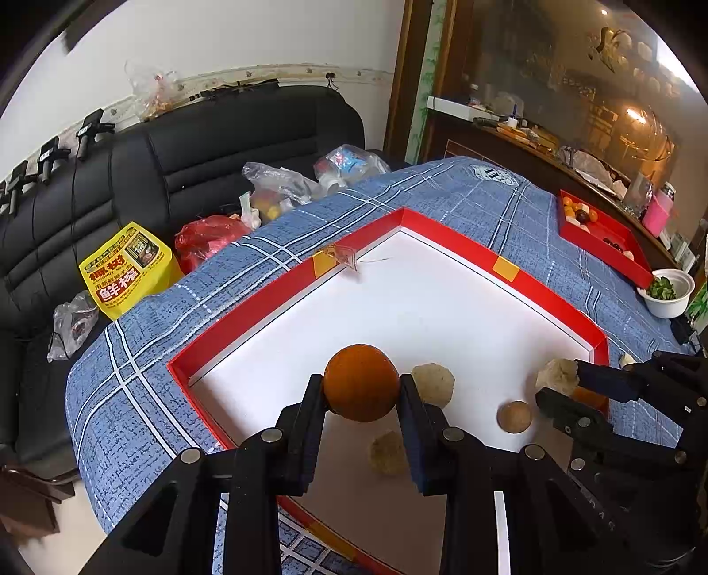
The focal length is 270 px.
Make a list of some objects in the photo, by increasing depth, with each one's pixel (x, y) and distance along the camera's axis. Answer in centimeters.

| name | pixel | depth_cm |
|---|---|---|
| red white box | [421, 290] | 22.7 |
| red plastic bag | [197, 241] | 57.0 |
| clear plastic bag | [277, 191] | 71.8 |
| clear plastic bag | [346, 165] | 80.6 |

